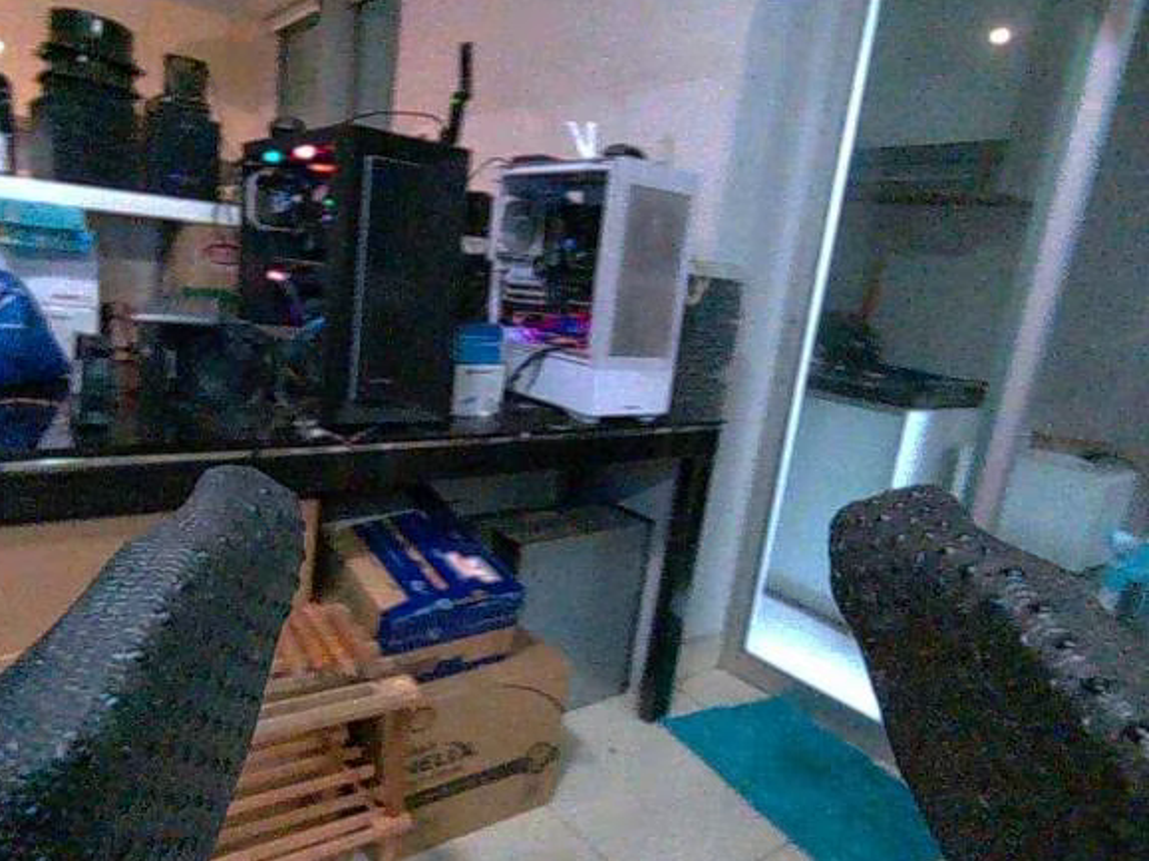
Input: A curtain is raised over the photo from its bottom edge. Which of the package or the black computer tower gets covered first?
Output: The package.
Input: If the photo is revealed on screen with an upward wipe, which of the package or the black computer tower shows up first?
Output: The package.
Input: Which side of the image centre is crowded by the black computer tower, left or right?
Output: Left.
